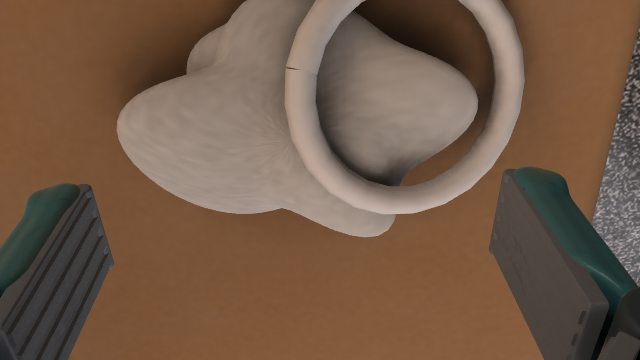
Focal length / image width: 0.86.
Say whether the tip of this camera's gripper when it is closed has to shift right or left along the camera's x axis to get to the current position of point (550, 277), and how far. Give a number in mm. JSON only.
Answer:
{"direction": "right", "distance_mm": 50}

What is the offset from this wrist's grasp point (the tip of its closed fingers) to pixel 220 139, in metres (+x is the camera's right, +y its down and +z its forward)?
(-0.035, -0.025, 0.085)

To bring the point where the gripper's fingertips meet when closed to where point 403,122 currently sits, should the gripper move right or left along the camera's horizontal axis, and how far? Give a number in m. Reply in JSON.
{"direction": "right", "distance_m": 0.038}

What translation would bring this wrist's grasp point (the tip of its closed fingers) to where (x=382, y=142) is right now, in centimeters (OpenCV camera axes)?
(3.0, -2.4, 8.4)

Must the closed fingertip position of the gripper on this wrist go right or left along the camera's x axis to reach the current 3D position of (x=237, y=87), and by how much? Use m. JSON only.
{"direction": "left", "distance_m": 0.027}

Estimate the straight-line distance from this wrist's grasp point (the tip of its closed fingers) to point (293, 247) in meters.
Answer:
0.15

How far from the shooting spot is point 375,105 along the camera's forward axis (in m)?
0.21

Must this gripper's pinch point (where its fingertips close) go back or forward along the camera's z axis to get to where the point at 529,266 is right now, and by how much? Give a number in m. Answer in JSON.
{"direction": "back", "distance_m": 0.020}

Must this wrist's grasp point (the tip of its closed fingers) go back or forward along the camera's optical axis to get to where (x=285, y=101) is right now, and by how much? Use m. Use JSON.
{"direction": "forward", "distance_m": 0.068}

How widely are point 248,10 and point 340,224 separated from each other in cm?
9.6

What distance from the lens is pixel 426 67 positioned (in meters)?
0.21

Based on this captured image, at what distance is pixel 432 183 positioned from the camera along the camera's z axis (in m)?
0.23

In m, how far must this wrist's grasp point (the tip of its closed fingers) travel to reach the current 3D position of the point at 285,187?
0.10

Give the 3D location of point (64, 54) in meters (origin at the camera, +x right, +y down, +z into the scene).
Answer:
(-0.106, -0.052, 0.231)

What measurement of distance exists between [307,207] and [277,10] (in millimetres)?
81

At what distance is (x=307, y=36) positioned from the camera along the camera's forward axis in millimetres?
196

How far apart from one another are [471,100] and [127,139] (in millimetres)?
139

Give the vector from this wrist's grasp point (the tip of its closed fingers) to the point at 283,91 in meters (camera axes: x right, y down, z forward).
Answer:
(-0.009, -0.043, 0.080)

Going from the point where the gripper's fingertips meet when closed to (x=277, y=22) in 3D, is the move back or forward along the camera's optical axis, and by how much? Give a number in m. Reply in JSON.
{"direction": "forward", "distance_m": 0.071}

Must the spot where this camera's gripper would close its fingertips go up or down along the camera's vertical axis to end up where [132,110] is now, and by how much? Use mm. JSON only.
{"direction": "up", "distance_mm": 36}
